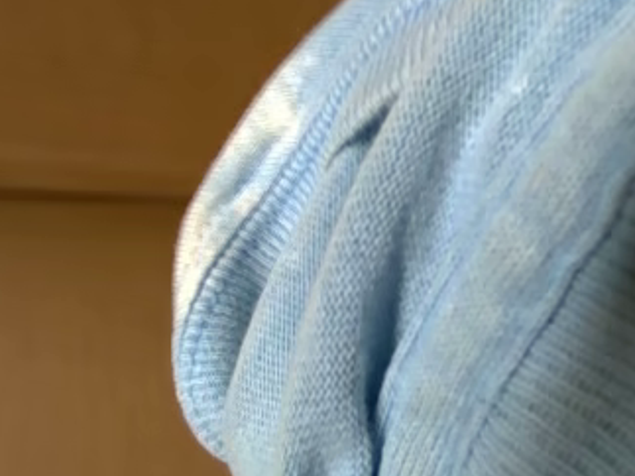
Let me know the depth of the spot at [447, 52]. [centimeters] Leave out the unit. 7
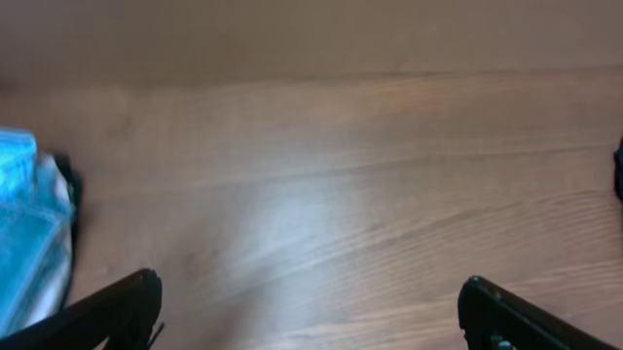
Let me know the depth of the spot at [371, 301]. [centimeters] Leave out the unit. 45
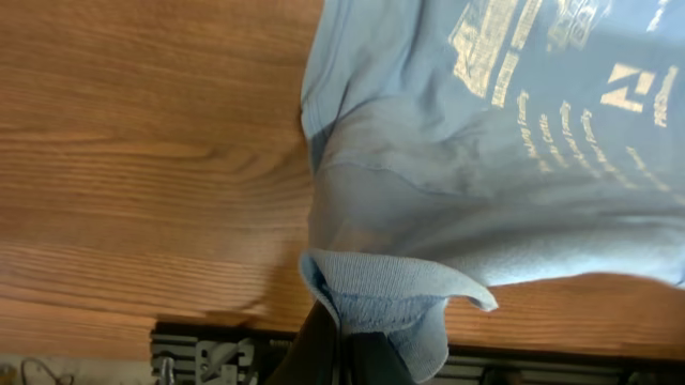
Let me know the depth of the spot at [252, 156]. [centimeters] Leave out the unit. 33
